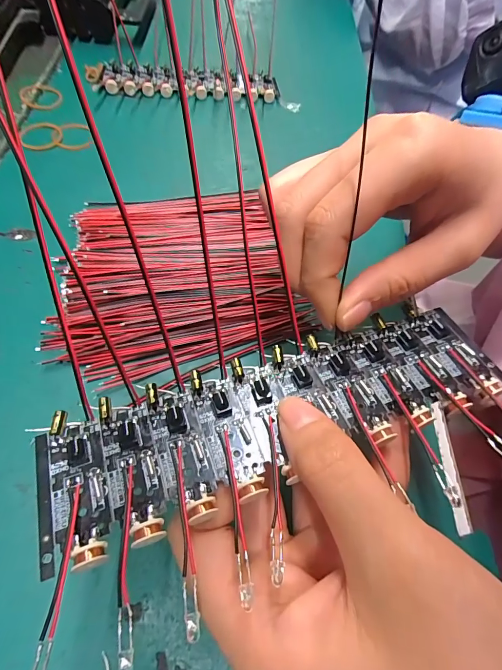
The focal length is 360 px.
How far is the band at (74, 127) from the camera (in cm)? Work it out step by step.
Opposite edges: (56, 142), (89, 142)
Actual span ≈ 2.6 cm
Apparent span = 89 - 56 = 33 px
Depth = focal length × actual span / apparent span = 360 × 2.6 / 33 = 28.4 cm
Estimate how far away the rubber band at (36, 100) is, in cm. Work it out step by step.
Opposite edges: (19, 95), (63, 99)
Actual span ≈ 3.7 cm
Apparent span = √((63 - 19)² + (99 - 95)²) = 44 px
Depth = focal length × actual span / apparent span = 360 × 3.7 / 44 = 30.3 cm
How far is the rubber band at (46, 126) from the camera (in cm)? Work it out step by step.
Opposite edges: (21, 136), (63, 137)
Actual span ≈ 3.3 cm
Apparent span = √((63 - 21)² + (137 - 136)²) = 42 px
Depth = focal length × actual span / apparent span = 360 × 3.3 / 42 = 28.3 cm
